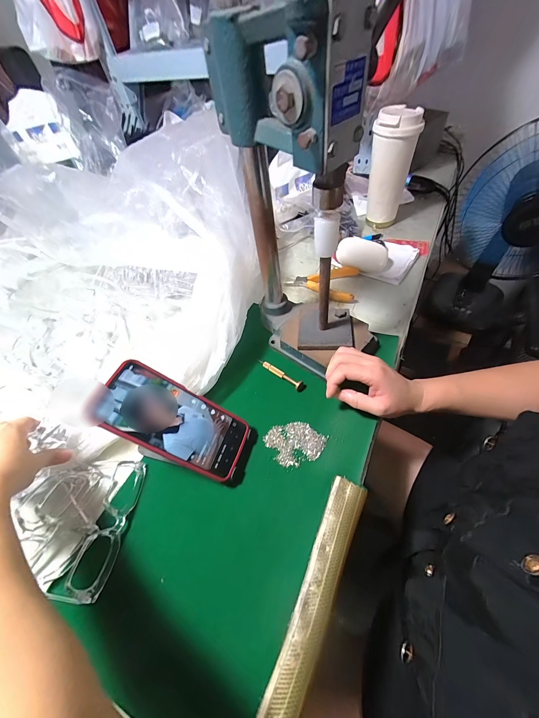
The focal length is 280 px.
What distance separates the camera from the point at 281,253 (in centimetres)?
63.6

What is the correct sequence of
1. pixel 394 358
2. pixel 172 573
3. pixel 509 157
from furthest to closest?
pixel 509 157 → pixel 394 358 → pixel 172 573

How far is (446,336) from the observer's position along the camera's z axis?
858mm

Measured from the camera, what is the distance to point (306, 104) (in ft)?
0.71

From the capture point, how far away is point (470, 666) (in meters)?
0.15

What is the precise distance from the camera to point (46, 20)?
74.2 centimetres

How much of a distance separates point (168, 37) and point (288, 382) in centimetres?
110.6

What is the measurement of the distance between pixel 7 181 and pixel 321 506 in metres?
0.93

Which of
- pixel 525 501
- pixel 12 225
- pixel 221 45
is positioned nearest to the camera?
pixel 525 501

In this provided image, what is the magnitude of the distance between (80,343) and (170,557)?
0.41m

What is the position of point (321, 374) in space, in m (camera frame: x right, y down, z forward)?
(0.079, 0.028, 0.408)

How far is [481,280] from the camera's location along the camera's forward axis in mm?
800

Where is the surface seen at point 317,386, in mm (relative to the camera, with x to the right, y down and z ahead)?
(74, 45, 410)

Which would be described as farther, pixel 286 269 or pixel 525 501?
pixel 286 269

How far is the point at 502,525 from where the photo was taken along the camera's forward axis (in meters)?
0.20

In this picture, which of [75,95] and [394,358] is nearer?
[394,358]

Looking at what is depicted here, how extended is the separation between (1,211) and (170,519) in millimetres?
813

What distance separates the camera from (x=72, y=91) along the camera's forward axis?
0.72 metres

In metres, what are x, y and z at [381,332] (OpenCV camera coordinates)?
(0.187, -0.038, 0.456)

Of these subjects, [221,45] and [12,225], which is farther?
[12,225]

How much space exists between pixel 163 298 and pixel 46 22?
78.9cm

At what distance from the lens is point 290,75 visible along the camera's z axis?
210 mm

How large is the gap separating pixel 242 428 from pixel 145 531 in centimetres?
16.2
